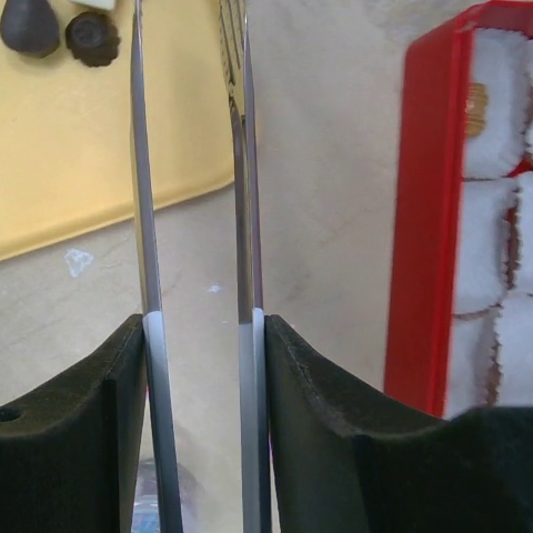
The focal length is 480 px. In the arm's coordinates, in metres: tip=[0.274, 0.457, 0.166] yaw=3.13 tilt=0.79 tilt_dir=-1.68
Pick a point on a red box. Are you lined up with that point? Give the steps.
Red box: pixel (422, 222)
Going straight down, the gripper lands at: (184, 273)
Offset right in the picture ≈ 0.132 m
Offset up in the picture ≈ 0.032 m
Picture right, in the arm's axes = (cos(yaw), sin(yaw)) = (cos(3.13), sin(3.13)) = (-1.000, 0.012)
Picture up, in the arm's axes = (-sin(yaw), cos(yaw)) = (-0.012, -1.000)
Move = offset right × picture right + offset up × picture up = 0.132 × (-1.000, 0.012) + 0.032 × (-0.012, -1.000) = (-0.132, -0.030) m
New position = tip + move = (0.274, 0.457) + (-0.132, -0.030) = (0.142, 0.427) m
Distance to move = √((-0.132)² + (-0.030)²) = 0.135 m
Lined up (within 0.02 m)? 0.135 ≥ 0.02, so no
